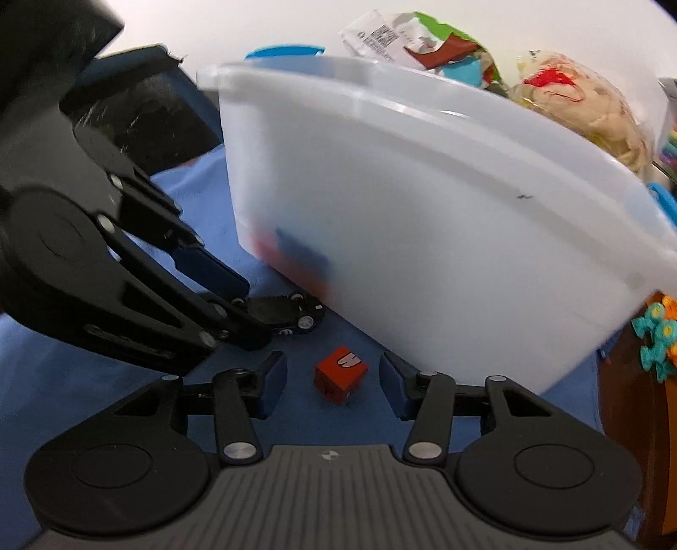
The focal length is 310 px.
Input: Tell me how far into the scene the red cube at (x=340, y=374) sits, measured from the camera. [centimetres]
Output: I'd estimate 15.1 centimetres.
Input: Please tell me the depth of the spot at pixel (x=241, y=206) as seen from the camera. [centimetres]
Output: Looks like 20.0 centimetres.
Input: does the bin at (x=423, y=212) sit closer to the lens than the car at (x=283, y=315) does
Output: yes
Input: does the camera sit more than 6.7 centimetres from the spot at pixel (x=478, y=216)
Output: yes
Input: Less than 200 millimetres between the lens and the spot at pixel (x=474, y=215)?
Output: yes
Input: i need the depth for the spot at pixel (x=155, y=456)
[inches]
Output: Around 1.9 inches.
